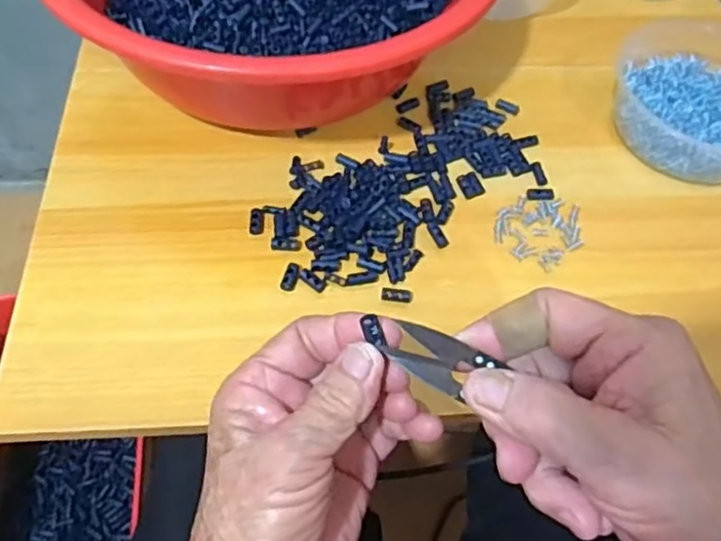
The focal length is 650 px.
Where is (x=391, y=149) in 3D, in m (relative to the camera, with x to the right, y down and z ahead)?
(0.022, -0.094, 0.492)

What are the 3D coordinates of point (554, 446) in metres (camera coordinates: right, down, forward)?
(0.069, 0.062, 0.245)

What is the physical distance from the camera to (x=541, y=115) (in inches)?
20.75

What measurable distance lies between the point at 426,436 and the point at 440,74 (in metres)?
0.34

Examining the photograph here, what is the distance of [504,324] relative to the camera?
27.5 cm

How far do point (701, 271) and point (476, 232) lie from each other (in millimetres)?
152

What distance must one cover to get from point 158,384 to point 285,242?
0.12 m

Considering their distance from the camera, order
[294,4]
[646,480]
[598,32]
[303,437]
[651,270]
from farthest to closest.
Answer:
[598,32]
[294,4]
[651,270]
[303,437]
[646,480]

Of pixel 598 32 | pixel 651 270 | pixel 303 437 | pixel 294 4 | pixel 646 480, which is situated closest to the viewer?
pixel 646 480

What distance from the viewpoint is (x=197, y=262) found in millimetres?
428

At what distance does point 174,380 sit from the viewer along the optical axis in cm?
39.2

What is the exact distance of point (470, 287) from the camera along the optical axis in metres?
0.44

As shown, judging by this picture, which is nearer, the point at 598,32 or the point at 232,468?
the point at 232,468

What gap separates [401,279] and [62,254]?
0.735 ft

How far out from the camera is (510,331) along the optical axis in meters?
0.27

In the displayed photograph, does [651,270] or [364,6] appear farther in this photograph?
[364,6]

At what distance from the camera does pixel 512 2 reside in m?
0.61

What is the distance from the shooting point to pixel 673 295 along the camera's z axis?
446 millimetres

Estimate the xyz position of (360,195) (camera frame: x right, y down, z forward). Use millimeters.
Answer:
(-1, -55, 458)

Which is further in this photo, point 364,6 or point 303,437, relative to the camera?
point 364,6

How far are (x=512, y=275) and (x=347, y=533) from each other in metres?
0.22

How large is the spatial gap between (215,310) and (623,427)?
0.26 m

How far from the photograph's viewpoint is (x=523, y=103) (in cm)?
53.3
